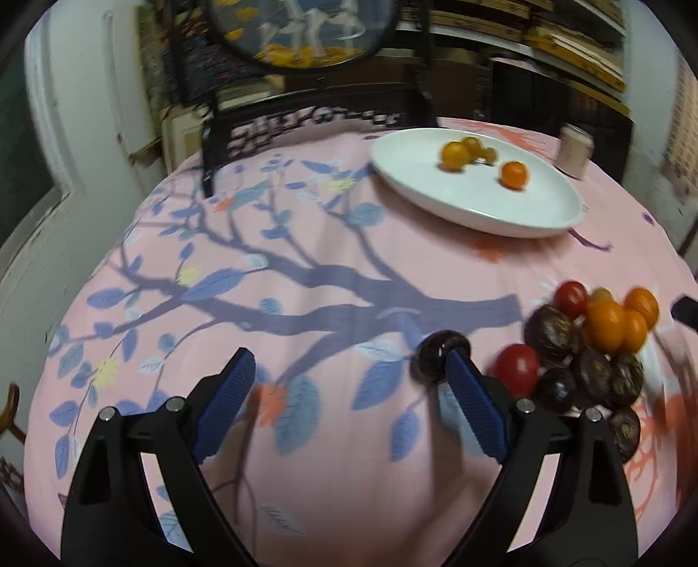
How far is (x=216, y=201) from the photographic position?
28.5 centimetres

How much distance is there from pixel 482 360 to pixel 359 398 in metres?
0.075

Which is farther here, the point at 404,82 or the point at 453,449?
the point at 404,82

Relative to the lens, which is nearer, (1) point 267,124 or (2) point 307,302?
(2) point 307,302

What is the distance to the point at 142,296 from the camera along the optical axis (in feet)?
0.613

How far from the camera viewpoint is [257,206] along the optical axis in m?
0.263

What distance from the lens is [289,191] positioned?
0.274 meters

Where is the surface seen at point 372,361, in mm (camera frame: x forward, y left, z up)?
(138, -13, -45)

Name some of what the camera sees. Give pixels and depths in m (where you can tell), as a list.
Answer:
- dark plum (436, 356): 0.120 m
- white oval plate (436, 192)
- pale drink can (575, 150)

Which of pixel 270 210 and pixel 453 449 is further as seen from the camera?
pixel 270 210

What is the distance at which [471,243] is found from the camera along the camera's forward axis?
208 millimetres

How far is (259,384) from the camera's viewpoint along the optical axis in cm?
13.7

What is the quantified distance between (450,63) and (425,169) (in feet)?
3.056

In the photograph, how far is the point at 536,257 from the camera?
0.194 metres

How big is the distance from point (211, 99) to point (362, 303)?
0.347m

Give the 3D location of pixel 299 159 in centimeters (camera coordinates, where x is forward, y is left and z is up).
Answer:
(33.0, 6.6, 15.6)

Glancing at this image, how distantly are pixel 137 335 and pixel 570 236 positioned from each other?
1.378ft

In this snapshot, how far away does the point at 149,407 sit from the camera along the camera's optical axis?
121mm
